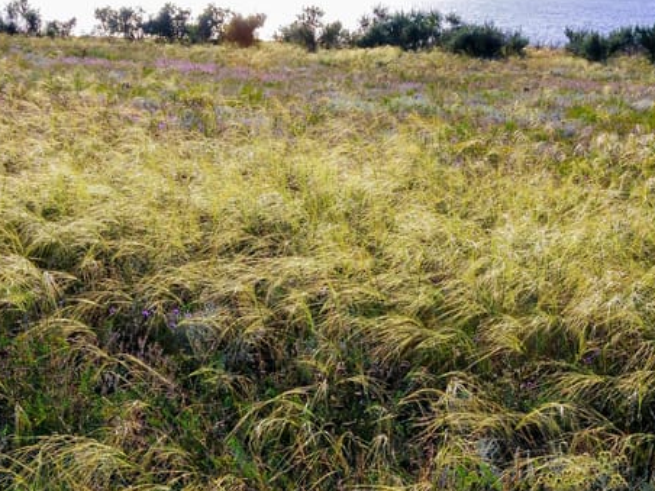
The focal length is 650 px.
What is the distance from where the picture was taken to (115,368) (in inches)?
137

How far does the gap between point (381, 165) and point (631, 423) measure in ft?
14.0

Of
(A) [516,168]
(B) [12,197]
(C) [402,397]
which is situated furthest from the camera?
(A) [516,168]

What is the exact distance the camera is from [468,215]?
6.03 m

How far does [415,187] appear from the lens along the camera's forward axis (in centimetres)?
669

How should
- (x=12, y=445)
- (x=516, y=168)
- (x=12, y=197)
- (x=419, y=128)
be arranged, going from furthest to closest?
(x=419, y=128) > (x=516, y=168) > (x=12, y=197) > (x=12, y=445)

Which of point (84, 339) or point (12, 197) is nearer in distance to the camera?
point (84, 339)

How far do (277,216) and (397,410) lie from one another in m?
2.44

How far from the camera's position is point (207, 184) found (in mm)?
5926

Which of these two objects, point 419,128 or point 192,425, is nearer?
point 192,425

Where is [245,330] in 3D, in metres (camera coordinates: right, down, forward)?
(-0.47, 0.49, 3.76)

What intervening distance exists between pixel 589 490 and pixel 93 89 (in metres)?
10.6

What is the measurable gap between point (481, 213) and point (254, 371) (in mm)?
2914

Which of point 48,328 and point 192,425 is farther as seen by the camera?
point 48,328

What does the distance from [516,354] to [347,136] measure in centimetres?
569

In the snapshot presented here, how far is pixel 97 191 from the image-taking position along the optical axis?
533cm

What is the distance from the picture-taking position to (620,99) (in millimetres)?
14287

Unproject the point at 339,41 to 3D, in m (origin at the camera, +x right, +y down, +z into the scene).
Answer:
(0.72, -12.42, 39.83)

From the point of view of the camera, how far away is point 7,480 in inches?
109

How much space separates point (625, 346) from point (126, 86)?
435 inches

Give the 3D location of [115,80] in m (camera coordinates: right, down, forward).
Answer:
(-4.50, -3.50, 13.56)

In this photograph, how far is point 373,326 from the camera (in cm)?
386

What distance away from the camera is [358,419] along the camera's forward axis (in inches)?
132
